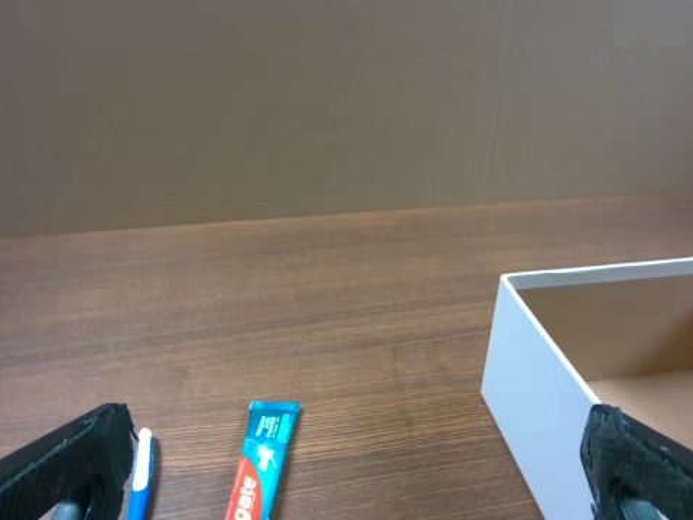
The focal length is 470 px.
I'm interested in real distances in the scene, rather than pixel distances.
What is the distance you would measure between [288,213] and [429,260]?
0.207 m

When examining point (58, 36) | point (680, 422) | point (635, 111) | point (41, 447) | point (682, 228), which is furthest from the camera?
point (635, 111)

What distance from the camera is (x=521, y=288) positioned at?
28.9cm

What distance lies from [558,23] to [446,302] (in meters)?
0.361

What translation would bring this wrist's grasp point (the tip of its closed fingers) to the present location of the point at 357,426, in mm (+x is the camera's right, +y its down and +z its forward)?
(6, 79, 222)

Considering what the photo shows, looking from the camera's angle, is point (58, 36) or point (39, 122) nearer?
point (58, 36)

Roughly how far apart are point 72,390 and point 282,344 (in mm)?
159

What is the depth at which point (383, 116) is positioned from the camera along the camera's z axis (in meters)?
0.567

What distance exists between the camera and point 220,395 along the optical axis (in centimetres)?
34.6

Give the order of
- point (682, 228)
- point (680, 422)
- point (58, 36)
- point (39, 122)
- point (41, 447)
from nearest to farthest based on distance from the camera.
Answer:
point (41, 447) → point (680, 422) → point (58, 36) → point (39, 122) → point (682, 228)

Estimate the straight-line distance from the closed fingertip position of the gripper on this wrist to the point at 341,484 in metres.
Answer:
0.209

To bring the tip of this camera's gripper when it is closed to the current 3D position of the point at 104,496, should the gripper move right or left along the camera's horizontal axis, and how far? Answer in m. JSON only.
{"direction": "left", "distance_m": 0.046}

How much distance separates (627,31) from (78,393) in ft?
2.238

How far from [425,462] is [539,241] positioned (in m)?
0.343

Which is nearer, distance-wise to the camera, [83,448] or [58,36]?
[83,448]

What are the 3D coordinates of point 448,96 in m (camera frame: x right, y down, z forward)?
(0.123, -0.198, 0.563)

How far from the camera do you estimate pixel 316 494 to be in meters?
0.273

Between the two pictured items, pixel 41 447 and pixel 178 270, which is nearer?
pixel 41 447

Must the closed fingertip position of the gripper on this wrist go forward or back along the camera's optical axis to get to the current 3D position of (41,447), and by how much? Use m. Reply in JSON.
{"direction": "back", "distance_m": 0.022}

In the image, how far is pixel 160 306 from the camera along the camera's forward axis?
44.9cm

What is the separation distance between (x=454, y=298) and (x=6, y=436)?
0.366 m

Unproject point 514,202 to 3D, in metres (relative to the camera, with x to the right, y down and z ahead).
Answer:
(0.235, -0.080, 0.648)

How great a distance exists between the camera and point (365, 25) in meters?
0.514

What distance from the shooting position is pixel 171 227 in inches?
23.81

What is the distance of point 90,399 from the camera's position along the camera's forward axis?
34.6cm

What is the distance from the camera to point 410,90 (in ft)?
1.821

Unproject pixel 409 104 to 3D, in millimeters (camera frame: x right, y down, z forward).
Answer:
(76, -188, 564)
